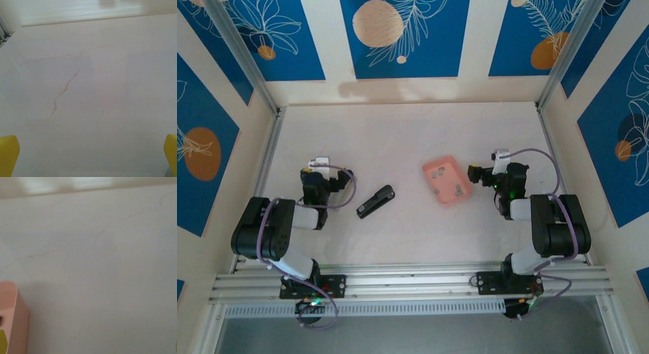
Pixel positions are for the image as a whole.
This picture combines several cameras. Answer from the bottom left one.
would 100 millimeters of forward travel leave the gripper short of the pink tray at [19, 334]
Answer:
no
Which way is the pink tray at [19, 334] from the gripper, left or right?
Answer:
left
